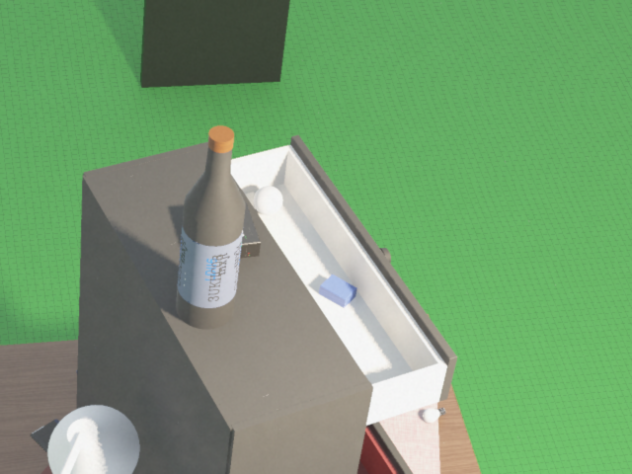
depth reading for the bulb at pixel 433,414 (m)	2.9
range to the ball at pixel 268,200 (m)	2.6
real distance the ball at pixel 268,200 to the bulb at pixel 433,414 (m)	0.5
the bottle at pixel 211,239 / the point at 373,431 distance (m)	0.6
the bottle at pixel 211,239 camera distance (m)	2.2
